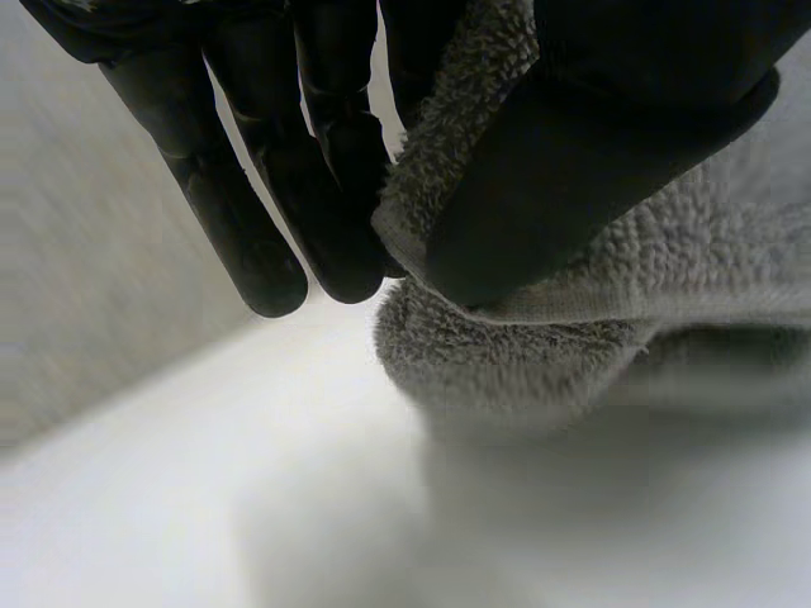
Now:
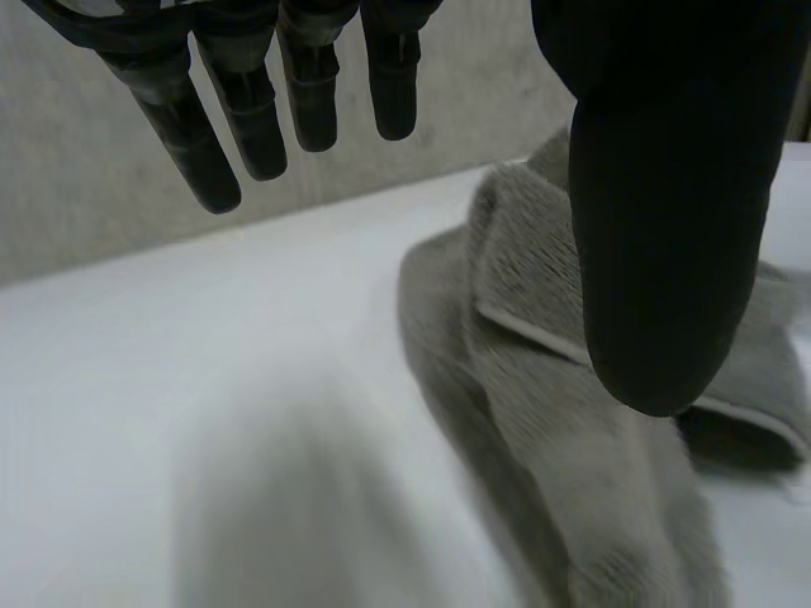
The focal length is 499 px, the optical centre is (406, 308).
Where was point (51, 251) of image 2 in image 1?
[28, 419]
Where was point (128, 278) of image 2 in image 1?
[126, 429]
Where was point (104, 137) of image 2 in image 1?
[66, 271]
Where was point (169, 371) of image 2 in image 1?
[204, 558]
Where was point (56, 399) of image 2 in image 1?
out of view
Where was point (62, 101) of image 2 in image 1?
[9, 243]
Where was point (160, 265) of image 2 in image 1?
[161, 403]
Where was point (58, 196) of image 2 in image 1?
[25, 353]
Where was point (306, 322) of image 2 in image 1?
[363, 439]
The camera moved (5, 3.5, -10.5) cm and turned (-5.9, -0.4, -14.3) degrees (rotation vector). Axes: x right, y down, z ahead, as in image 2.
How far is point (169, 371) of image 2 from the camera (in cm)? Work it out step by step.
Match in image 1: (204, 558)
Lens distortion: small
Without the rotation = (204, 558) rotated by (5.9, 0.4, 14.3) degrees = (169, 443)
Parallax in y = 443 - 371 = 72 px
Pixels from centre = 443 - 308 = 135 px
Depth = (focal length × move down - pixels from centre × move ahead) / parallax = (499 × 3.5 - 135 × (-10.5)) / 72 = (1746.5 - (-1417.5)) / 72 = 3164 / 72 = 43.9 cm
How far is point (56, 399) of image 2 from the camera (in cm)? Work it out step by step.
Match in image 1: out of view, so can't triangulate
Depth ≈ 41.5 cm
